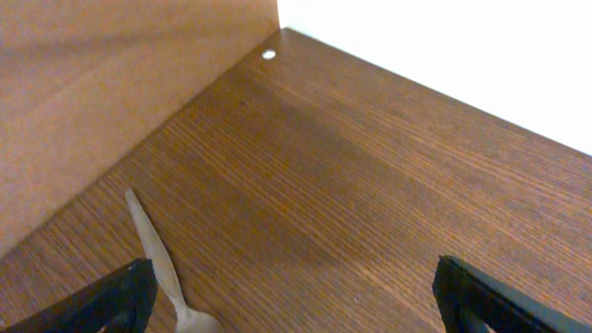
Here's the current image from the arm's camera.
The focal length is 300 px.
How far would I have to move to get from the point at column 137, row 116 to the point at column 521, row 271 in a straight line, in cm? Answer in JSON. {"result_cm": 25.0}
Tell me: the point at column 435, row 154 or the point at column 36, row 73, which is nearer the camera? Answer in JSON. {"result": "point at column 36, row 73"}
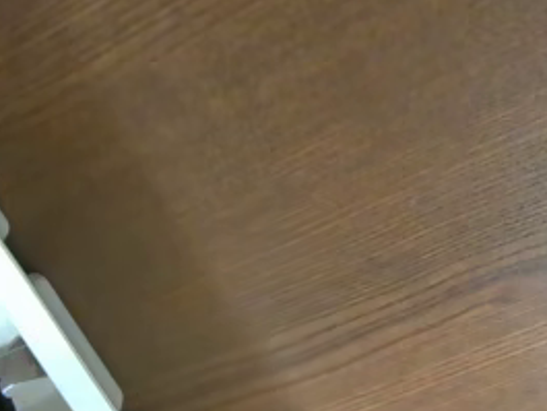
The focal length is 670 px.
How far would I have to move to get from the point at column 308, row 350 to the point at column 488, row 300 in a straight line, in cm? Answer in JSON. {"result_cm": 9.0}
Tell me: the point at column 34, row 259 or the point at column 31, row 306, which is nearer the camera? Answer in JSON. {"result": "point at column 31, row 306"}
